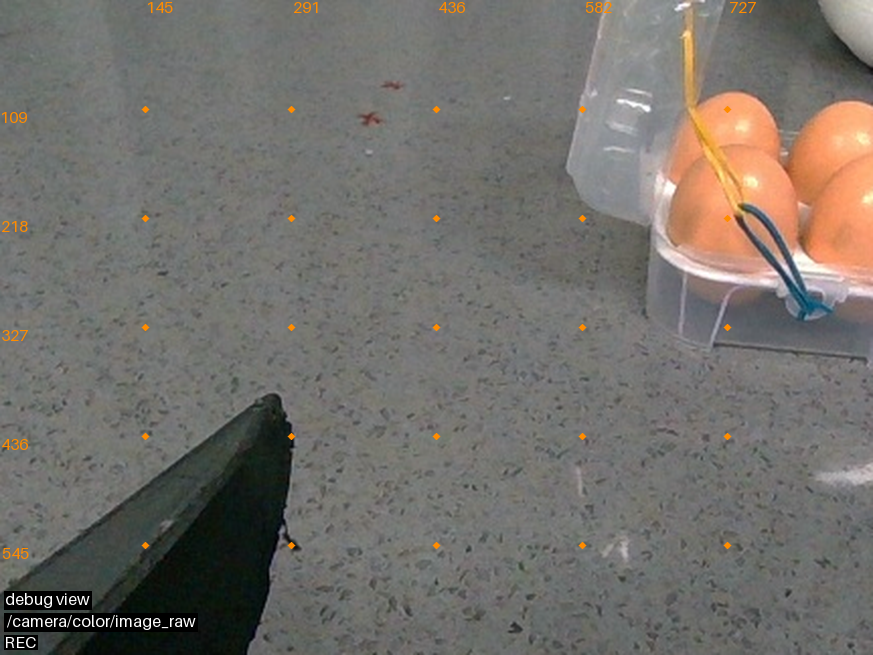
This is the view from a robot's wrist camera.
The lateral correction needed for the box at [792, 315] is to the right.
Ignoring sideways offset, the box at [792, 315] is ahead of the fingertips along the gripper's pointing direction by 13.5 centimeters.
